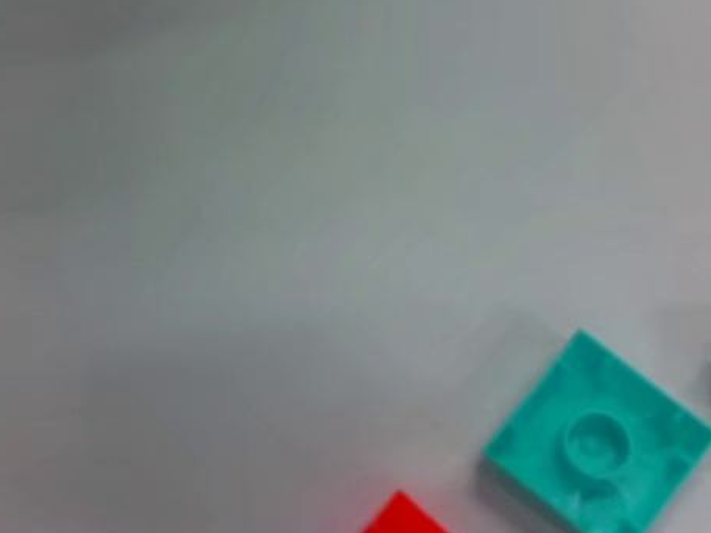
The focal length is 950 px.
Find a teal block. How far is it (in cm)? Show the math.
Pixel: (599, 444)
Endpoints: (550, 509), (650, 381)
Apparent size = sqrt((650 - 550)^2 + (509 - 381)^2) = 162 px
Physical size ≈ 3.2 cm
Depth = focal length * physical size / apparent size = 950 * 3.2 / 162 = 18.8 cm
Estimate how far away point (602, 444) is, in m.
0.188
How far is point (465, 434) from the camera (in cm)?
19.8
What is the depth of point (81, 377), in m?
0.212
